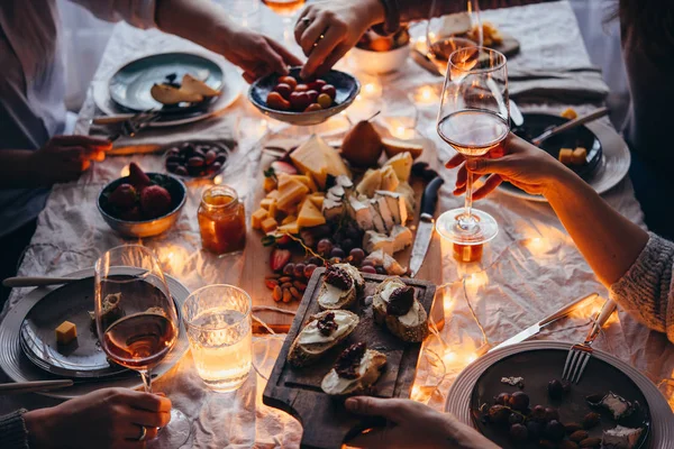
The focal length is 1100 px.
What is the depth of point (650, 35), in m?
1.76
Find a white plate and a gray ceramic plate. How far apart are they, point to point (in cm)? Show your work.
White plate: at (188, 118), depth ~ 178.6 cm
Gray ceramic plate: at (75, 350), depth ~ 137.0 cm
Offset in the image plane ~ 34.1 cm
Depth offset = 178.6 - 137.0 = 41.6 cm
Total distance = sqrt(offset in the image plane**2 + depth offset**2) = sqrt(34.1**2 + 41.6**2) = 53.8 cm
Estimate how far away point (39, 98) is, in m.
1.90
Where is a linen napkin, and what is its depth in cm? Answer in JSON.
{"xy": [170, 135], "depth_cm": 176.6}
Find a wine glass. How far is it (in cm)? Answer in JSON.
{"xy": [472, 130], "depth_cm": 140.5}
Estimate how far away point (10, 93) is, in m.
1.82
